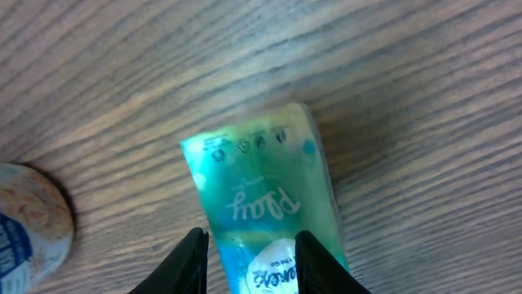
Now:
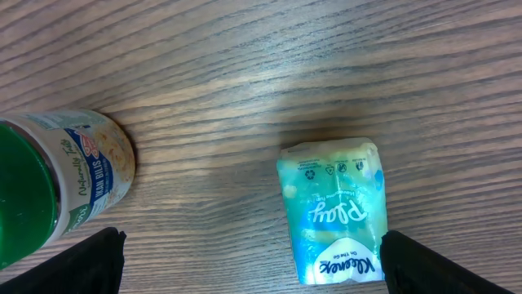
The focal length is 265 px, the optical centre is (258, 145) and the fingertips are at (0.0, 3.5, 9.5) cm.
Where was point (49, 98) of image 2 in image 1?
out of view
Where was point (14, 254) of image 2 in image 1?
out of view
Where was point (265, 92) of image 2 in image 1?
[196, 95]
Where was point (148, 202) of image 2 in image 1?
[99, 257]
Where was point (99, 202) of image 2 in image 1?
[12, 276]
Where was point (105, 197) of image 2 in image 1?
[23, 267]
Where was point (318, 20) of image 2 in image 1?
out of view
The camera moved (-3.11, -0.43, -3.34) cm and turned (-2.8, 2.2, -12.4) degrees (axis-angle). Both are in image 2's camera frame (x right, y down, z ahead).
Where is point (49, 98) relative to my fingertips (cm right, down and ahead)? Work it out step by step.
Match in image 1: out of view, so can't triangulate
Depth by eye ~ 17.5 cm
Right of the camera ~ -14.0 cm
Down from the camera ~ -3.2 cm
From the fingertips = (right, down, depth) - fingertips = (-14.0, -3.2, 17.5) - (0.0, 3.5, 9.5) = (-14.0, -6.7, 8.0) cm
Would closing now pinch that exact spot? no
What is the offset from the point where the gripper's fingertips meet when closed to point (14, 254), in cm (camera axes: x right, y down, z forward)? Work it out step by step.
Match in image 1: out of view, so can't triangulate
Depth by eye ~ 10.3 cm
Right of the camera = (x - centre x) * depth / focal length = (14 - 258) * 10.3 / 265 = -9.5 cm
Down from the camera = (y - centre y) * depth / focal length = (254 - 145) * 10.3 / 265 = 4.2 cm
From the fingertips = (right, down, depth) - fingertips = (-9.5, 4.2, 10.3) - (0.0, 3.5, 9.5) = (-9.5, 0.7, 0.8) cm
Would closing now pinch that exact spot? no
